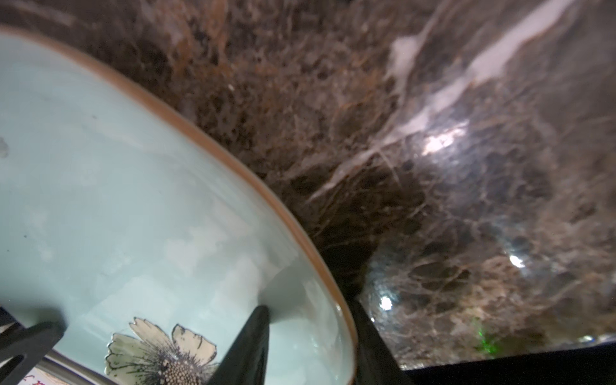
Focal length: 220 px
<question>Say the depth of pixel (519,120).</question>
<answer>about 5.3 cm</answer>
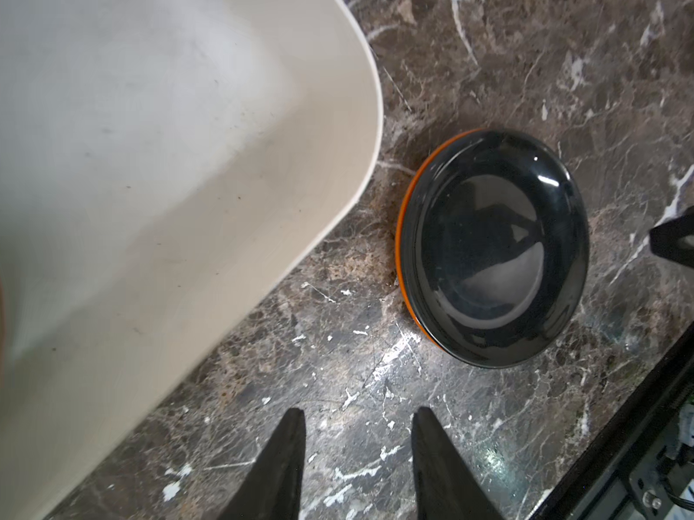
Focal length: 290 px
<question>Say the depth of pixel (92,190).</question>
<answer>about 15.4 cm</answer>
